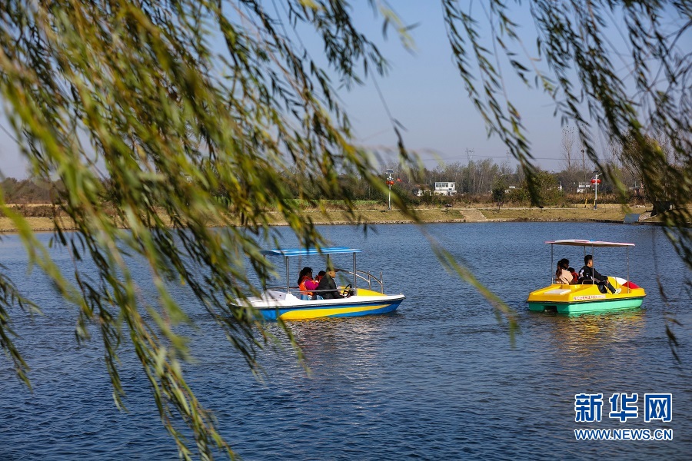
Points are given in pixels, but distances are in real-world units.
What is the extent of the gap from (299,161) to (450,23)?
63.5 inches

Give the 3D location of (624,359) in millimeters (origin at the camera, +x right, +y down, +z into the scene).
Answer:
(6760, 3124, 19312)

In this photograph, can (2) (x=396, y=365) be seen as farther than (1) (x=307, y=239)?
Yes

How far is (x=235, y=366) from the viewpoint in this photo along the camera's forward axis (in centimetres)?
1923

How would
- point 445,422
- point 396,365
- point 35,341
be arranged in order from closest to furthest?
point 445,422, point 396,365, point 35,341

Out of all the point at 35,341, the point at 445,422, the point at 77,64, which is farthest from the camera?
the point at 35,341

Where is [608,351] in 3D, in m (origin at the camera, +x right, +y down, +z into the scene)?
(6.69, 3.09, 20.30)

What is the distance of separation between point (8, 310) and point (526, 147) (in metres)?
27.0

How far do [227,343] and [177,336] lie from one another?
19.4 metres

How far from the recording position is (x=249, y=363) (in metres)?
5.31

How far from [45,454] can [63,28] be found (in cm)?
1131

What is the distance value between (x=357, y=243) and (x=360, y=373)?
47.3 meters

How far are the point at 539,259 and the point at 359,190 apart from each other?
46.1 meters

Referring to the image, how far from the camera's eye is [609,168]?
5211 millimetres

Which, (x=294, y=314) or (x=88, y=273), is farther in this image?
(x=88, y=273)

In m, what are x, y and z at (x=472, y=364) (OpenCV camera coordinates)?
(3.01, 3.19, 18.95)

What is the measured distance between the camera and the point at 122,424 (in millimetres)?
14898

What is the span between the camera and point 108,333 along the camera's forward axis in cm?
542

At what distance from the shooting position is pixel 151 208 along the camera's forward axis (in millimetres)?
4250

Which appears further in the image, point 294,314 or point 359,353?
point 294,314

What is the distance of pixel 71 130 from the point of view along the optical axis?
13.6 feet

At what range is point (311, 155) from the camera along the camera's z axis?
4648 millimetres

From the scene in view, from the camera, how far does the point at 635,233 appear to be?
239ft
